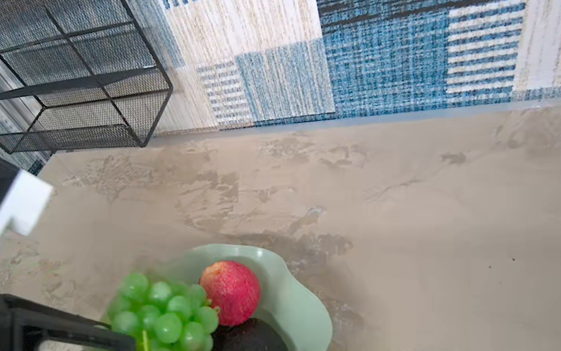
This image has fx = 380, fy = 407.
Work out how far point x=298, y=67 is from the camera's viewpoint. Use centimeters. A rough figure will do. 56 cm.
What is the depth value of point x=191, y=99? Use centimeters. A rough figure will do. 64 cm.
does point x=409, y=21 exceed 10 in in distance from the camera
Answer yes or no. Yes.
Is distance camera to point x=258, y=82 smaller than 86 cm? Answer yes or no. Yes.
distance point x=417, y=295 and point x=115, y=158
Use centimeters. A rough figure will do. 55 cm.
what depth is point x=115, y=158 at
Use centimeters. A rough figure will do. 67 cm.
